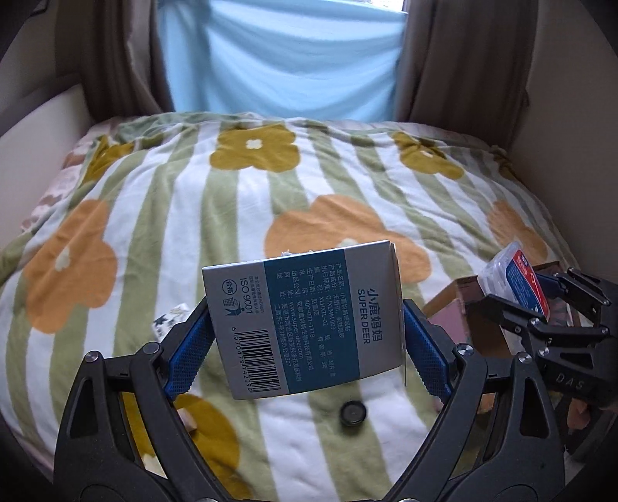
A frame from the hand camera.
the spot at pixel <258, 87> camera distance (cm) ... 90
the spot at pixel <193, 130> camera distance (cm) ... 65
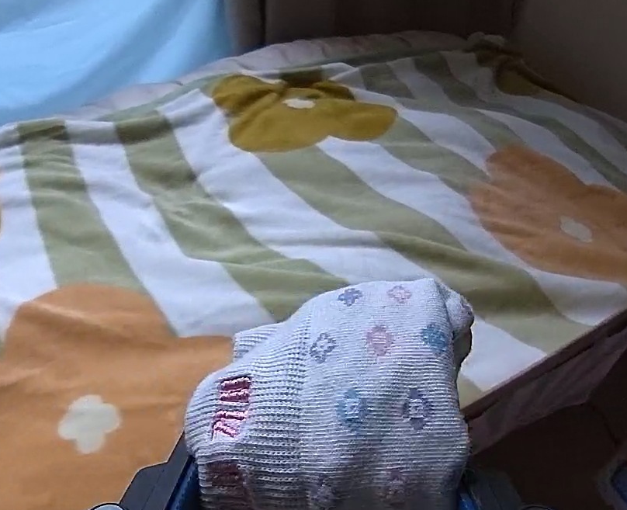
the spot at pixel <333, 255> camera distance (cm) ... 43
the spot at pixel <398, 421> camera distance (cm) ... 9
